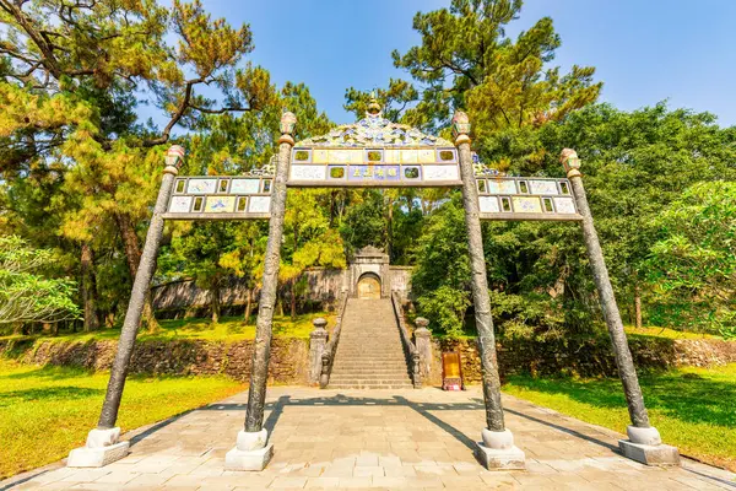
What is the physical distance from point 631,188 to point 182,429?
44.5 feet

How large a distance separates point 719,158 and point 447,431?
43.8ft

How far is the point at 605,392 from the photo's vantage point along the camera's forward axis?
331 inches

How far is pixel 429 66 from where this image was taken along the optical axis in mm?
19047

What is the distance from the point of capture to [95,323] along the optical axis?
1673cm

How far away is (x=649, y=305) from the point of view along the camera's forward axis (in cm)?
701

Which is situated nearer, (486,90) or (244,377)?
(244,377)

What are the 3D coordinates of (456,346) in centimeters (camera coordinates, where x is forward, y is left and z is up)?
(1107, -334, -380)

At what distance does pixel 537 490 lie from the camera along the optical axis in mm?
3250

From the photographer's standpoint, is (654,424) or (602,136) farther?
(602,136)

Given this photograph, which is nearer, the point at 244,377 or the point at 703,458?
the point at 703,458

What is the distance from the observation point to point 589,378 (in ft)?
34.5

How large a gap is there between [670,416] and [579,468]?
4.37 m

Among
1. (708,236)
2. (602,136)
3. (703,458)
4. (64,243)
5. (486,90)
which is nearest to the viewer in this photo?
(703,458)

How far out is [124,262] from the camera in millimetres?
18062

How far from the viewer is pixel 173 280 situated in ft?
71.8

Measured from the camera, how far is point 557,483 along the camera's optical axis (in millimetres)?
3424

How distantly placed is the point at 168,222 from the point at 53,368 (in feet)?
26.8

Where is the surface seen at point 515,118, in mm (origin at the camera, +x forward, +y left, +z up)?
(14617, -7326, 6293)

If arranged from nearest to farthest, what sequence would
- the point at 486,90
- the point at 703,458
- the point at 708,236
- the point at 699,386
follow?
the point at 703,458, the point at 708,236, the point at 699,386, the point at 486,90

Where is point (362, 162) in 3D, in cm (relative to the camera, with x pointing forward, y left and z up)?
(535, 10, 150)

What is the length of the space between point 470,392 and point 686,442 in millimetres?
4847

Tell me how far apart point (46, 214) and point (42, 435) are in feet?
48.6
